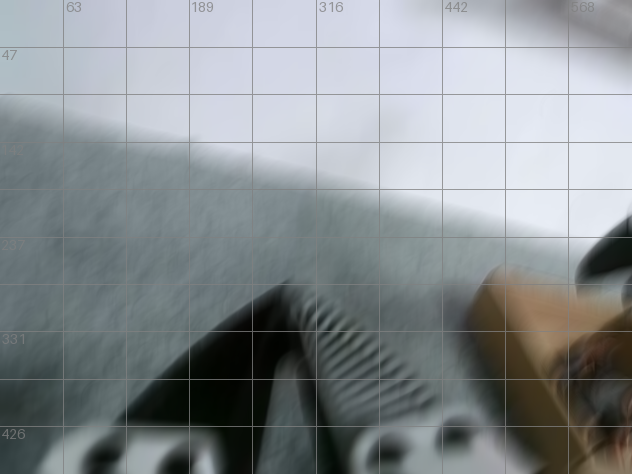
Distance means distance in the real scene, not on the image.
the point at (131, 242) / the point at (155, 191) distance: 71 mm.
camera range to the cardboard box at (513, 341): 313 mm.
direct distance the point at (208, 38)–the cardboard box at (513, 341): 344 mm.
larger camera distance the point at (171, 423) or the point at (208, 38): The point at (208, 38).
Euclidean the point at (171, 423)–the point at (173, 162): 361 mm.
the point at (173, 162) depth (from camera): 411 mm.
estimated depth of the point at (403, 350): 310 mm.
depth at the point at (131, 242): 308 mm.
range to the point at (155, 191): 365 mm.
